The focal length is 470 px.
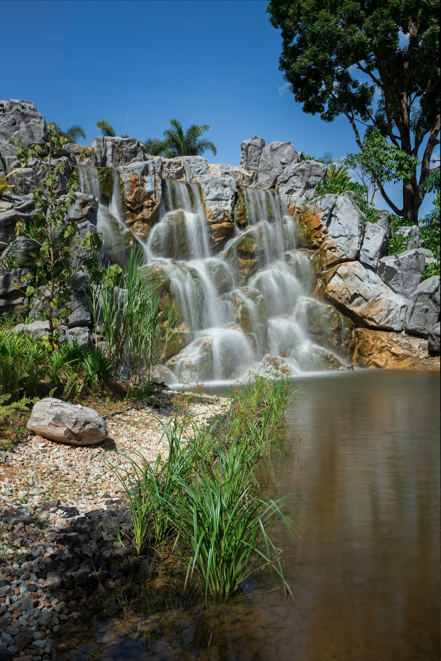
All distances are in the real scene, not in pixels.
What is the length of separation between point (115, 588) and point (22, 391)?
11.0ft

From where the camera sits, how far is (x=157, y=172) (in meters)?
14.6

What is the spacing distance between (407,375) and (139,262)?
7.40 m

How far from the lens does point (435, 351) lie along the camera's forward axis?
45.5 feet

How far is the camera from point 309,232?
15.8 metres

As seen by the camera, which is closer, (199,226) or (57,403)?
(57,403)

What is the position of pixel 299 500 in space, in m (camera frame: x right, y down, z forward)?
(0.60, 1.30, 3.61)

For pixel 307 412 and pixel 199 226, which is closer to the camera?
pixel 307 412

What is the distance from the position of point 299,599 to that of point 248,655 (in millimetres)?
427

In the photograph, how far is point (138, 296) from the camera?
693 cm

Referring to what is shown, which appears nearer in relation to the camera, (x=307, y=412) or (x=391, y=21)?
(x=307, y=412)

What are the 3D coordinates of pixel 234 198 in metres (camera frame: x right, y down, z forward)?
(0.48, -4.33, 15.48)

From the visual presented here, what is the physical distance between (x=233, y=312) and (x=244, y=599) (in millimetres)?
10746

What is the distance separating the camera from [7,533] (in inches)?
111

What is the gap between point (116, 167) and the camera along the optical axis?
14.5 meters

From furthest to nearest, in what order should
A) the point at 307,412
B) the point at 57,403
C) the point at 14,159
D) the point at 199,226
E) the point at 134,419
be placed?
the point at 199,226, the point at 14,159, the point at 307,412, the point at 134,419, the point at 57,403

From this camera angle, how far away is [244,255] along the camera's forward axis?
14781mm

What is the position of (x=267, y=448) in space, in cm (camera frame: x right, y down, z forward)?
(49, 123, 488)

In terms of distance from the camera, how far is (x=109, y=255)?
12.3 metres

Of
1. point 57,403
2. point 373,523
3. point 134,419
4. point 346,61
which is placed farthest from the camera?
point 346,61

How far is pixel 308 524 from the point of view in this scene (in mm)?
3178

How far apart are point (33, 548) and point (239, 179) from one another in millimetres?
19887

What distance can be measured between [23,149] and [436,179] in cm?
2013
